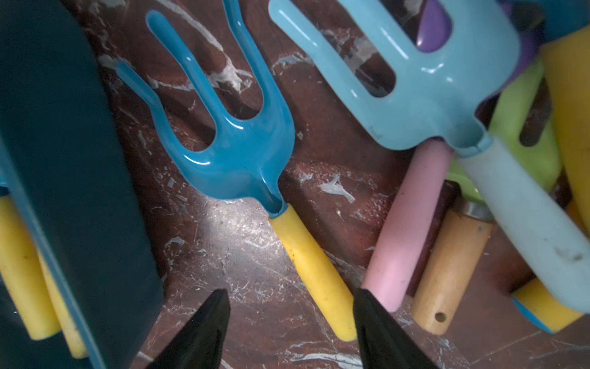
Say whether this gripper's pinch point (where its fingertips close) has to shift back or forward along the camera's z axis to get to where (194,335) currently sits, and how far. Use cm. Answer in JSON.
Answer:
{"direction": "back", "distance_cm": 2.8}

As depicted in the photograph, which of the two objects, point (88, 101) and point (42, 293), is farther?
point (42, 293)

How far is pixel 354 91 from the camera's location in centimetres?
11.0

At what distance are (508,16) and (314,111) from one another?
8.9 centimetres

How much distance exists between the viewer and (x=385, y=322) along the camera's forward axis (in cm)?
7.2

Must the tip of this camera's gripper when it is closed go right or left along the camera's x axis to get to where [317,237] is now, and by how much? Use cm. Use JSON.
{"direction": "right", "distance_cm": 2.0}

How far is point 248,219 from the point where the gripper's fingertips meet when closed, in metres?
0.07

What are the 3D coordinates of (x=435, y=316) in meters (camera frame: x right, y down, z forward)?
(0.097, 0.084, 0.138)

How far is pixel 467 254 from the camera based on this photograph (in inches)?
4.95

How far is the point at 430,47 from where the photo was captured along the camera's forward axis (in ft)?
0.30

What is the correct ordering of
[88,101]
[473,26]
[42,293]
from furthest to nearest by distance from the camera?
1. [42,293]
2. [88,101]
3. [473,26]

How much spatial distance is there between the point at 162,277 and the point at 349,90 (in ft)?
0.61

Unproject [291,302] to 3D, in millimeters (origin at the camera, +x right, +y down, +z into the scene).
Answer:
(2, 92, 169)

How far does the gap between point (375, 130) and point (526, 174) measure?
0.07 m

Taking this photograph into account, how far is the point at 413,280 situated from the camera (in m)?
0.16

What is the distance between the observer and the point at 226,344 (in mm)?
184

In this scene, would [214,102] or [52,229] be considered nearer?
[52,229]

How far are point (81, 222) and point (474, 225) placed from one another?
20.8 cm

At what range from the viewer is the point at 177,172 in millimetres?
141

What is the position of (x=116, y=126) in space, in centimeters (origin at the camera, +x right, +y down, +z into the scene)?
(-11.2, -3.3, 13.4)

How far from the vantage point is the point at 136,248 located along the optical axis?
0.441 feet

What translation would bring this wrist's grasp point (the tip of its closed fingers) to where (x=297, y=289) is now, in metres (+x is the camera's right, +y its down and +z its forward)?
(0.006, 0.029, 0.070)

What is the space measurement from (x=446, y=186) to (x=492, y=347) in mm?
149

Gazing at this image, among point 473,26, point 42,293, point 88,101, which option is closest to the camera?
point 473,26

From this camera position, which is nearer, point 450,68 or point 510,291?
point 450,68

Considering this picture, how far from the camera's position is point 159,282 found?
0.16m

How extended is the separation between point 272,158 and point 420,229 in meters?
0.09
